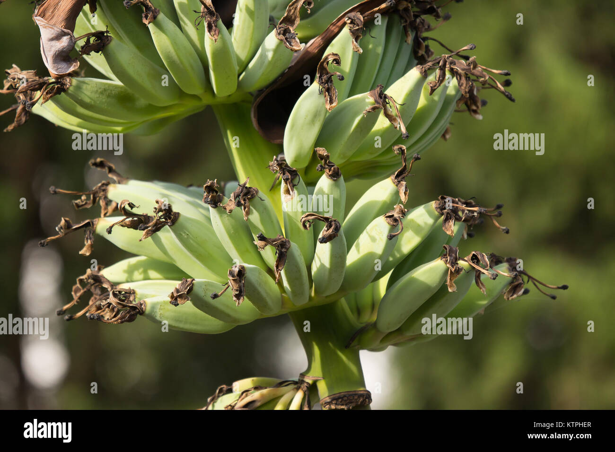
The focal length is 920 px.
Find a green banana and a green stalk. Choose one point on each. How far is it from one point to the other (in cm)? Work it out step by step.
Green banana: pixel (113, 100), depth ≈ 81.9 cm
Green stalk: pixel (248, 149), depth ≈ 84.1 cm
Offset in the image plane ≈ 12.7 cm
Depth offset = 84.1 − 81.9 = 2.2 cm
Total distance = √(offset in the image plane² + depth offset²) = √(12.7² + 2.2²) = 12.9 cm
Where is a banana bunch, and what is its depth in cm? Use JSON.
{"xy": [261, 395], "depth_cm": 78.3}
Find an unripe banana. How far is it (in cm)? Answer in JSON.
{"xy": [311, 114], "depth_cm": 76.4}
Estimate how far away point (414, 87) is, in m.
0.792
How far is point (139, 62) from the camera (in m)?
0.779
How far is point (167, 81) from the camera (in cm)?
79.6
